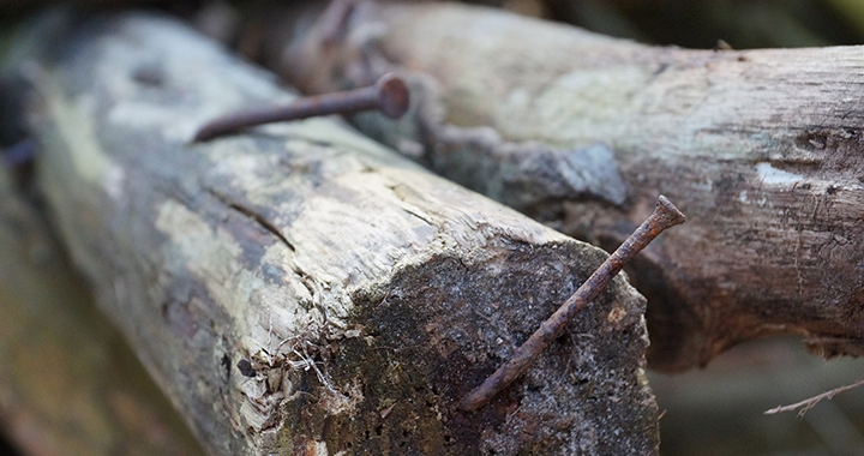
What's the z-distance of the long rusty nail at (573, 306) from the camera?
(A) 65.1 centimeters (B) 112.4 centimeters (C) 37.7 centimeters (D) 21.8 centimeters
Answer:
D
